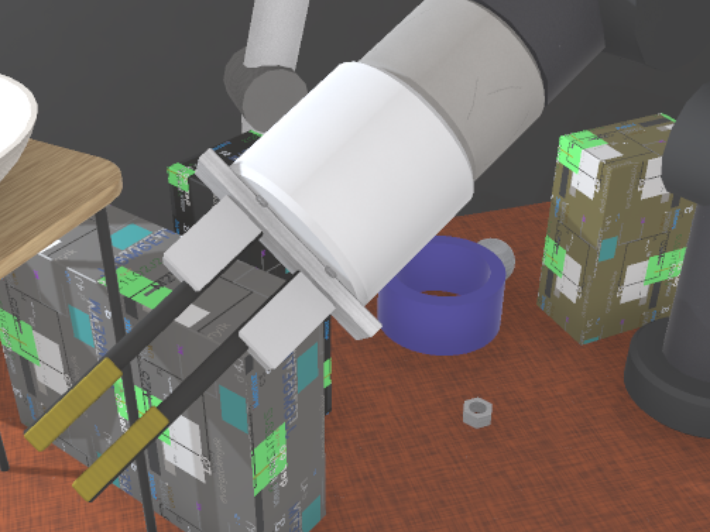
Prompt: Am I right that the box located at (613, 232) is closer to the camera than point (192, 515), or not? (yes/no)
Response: no

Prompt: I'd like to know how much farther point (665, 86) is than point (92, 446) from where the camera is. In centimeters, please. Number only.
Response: 70.4

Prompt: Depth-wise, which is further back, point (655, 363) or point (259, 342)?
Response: point (655, 363)

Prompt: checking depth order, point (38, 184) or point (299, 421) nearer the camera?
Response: point (38, 184)

